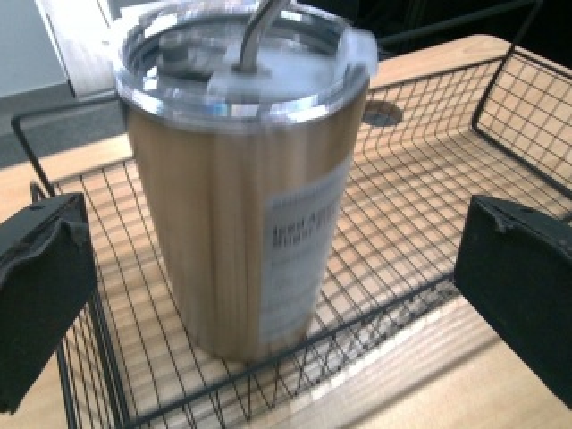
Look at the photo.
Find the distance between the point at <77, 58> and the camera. It's about 175.4 centimetres away.
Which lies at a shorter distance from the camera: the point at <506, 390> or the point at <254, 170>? The closer one is the point at <254, 170>.
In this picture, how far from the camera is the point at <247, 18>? The point at <247, 18> sits about 15.2 centimetres away.
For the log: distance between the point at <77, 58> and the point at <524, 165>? 197.1 centimetres or so.
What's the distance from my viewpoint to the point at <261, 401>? Looks like 21.0 centimetres.
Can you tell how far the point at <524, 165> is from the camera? The depth is 35.4 centimetres.
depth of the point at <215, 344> 20.8 centimetres or so.
